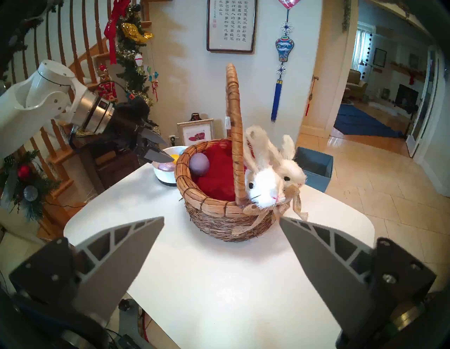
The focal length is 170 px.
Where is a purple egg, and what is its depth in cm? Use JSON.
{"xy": [199, 162], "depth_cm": 34.1}
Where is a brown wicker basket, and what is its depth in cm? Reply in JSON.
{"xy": [221, 218], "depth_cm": 27.5}
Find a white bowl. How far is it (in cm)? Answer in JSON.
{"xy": [166, 177], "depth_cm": 44.0}
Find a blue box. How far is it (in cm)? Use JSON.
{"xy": [316, 164], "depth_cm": 155.6}
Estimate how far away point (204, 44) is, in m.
1.21
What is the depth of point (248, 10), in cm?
102.7
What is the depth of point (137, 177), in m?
0.49
